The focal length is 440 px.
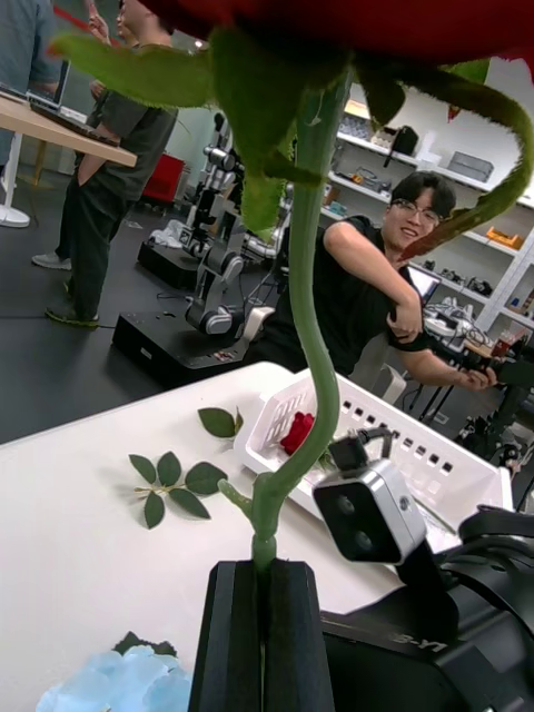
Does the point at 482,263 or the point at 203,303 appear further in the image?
the point at 482,263

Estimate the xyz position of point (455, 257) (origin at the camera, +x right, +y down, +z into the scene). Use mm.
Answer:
(2262, -1175, 5152)

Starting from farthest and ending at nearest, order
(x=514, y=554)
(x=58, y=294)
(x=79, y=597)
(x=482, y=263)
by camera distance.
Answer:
(x=482, y=263) → (x=58, y=294) → (x=79, y=597) → (x=514, y=554)

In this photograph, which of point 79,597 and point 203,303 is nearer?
point 79,597

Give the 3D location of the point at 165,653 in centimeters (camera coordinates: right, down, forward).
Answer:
(-8.5, 25.4, 36.8)

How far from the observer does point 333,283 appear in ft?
4.716

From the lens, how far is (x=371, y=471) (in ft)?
0.647

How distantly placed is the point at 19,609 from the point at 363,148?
577.4 centimetres

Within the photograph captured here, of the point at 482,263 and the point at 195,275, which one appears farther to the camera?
the point at 482,263

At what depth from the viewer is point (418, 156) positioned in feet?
17.139

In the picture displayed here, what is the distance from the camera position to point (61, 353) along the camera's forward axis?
2121mm

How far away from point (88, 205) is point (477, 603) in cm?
209.2

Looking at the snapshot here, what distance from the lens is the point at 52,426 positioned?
5.481 feet

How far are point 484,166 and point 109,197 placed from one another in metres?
4.630

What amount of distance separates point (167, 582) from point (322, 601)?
17.6 cm

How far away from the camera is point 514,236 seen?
4.839 meters

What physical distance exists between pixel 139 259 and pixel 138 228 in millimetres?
1256

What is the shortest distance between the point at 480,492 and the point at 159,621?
53.6cm

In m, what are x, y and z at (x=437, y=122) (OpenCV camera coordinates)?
(2.039, -2.759, 5.097)

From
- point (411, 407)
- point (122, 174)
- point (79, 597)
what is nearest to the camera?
point (79, 597)

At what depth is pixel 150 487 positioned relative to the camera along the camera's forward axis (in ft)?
1.753

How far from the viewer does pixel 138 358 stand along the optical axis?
2.286 m

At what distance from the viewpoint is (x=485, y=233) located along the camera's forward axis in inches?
195.82
